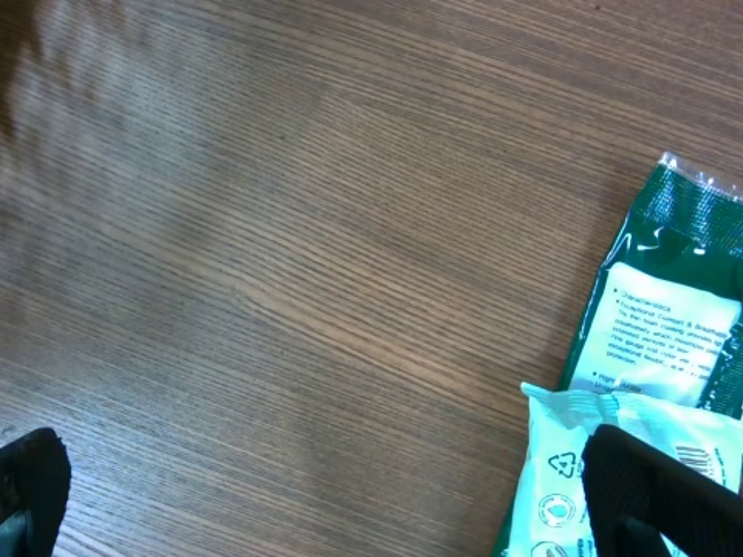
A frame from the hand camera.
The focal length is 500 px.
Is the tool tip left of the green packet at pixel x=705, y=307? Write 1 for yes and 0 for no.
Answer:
1
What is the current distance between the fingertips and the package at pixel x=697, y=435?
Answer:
Approximately 0.165 metres
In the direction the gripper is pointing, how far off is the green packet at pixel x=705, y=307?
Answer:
Approximately 0.104 metres
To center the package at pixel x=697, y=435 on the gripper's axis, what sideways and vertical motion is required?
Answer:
Right by 0.137 metres; down by 0.061 metres
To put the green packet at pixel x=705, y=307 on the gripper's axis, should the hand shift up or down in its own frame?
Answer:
Down
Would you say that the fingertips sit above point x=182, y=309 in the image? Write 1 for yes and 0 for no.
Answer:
0
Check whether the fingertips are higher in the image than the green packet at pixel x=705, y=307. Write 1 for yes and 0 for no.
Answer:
0
